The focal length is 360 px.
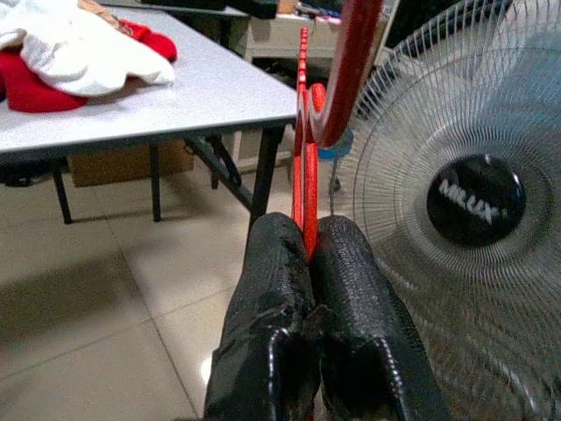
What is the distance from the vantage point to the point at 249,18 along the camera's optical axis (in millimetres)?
1136

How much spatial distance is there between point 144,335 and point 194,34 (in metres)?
0.777

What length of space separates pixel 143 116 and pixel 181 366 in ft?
2.291

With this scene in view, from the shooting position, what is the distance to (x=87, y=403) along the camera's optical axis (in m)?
0.820

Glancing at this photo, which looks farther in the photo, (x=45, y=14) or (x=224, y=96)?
(x=224, y=96)

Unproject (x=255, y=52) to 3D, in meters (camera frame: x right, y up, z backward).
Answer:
(-0.076, 0.538, -1.217)

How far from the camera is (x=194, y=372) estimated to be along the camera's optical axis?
0.909 metres

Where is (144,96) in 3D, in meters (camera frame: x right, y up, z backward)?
(-0.191, 0.161, -0.508)

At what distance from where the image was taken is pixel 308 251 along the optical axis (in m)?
0.080

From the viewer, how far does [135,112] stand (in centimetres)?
46.2

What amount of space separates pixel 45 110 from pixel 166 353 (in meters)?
0.713

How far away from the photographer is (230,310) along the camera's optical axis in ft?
0.215

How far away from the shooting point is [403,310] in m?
0.063

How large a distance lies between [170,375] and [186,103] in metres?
0.698

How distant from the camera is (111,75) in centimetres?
43.9

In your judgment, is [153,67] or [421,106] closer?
[421,106]

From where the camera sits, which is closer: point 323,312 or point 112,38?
point 323,312

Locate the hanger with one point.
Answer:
[302,157]
